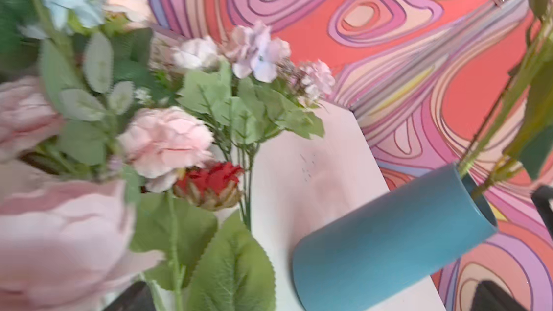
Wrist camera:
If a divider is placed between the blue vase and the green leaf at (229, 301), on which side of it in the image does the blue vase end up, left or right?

Right.

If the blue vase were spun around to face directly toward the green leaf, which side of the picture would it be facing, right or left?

Left.

